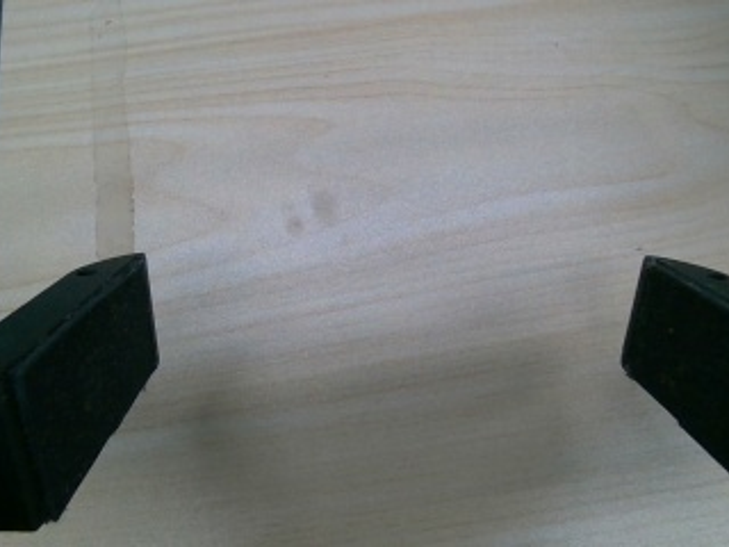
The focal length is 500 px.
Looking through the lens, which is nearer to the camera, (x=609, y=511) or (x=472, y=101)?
(x=609, y=511)

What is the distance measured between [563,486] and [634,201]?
2.84 inches

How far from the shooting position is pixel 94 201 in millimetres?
124

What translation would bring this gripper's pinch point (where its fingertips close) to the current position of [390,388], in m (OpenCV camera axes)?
(-0.002, 0.024, 0.001)

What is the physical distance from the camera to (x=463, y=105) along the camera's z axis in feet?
0.441

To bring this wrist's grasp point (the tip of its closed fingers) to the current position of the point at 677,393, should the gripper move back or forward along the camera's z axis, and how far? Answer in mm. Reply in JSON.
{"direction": "back", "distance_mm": 29}

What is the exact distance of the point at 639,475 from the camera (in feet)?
0.354

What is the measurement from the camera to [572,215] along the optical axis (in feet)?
0.412

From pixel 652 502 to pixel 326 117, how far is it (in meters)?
0.119

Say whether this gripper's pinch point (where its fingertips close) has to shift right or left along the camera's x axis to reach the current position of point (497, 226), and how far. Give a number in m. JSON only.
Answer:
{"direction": "right", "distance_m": 0.025}

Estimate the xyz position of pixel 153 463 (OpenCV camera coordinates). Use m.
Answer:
(-0.046, 0.042, 0.107)

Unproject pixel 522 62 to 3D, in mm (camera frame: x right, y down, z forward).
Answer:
(44, -59, 139)

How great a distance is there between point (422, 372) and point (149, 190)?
0.082 meters

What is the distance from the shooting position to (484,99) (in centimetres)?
13.5

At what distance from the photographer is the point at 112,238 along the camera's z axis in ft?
0.399

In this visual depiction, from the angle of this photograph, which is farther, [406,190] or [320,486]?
[406,190]

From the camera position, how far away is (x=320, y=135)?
5.16 inches

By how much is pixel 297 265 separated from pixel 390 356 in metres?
0.031

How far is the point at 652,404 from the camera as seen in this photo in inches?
4.43

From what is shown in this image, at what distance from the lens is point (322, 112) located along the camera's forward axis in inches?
5.25

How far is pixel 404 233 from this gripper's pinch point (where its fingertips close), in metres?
0.017

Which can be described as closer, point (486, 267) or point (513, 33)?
point (486, 267)

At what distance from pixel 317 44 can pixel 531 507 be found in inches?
5.10

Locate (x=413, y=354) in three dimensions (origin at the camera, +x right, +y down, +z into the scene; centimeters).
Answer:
(1.1, 1.9, 11.5)

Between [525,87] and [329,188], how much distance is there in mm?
61
